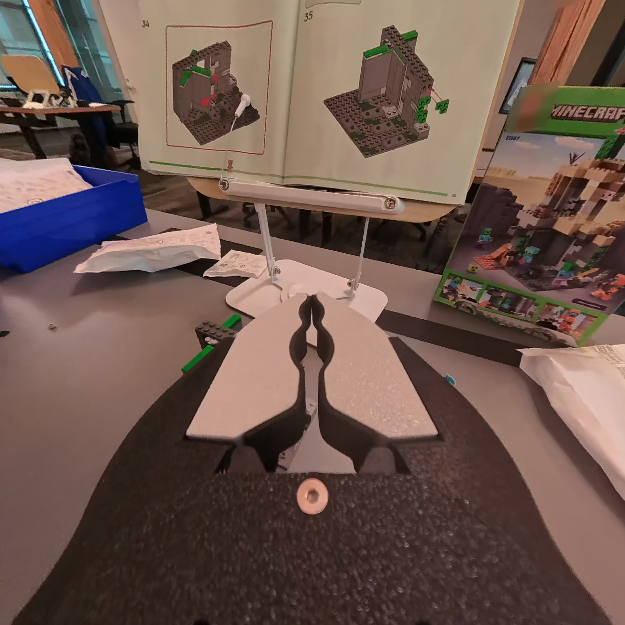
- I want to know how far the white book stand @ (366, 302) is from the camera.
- 41.4 centimetres
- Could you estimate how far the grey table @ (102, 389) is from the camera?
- 29.1 centimetres
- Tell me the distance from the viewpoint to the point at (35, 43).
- 485.5 centimetres
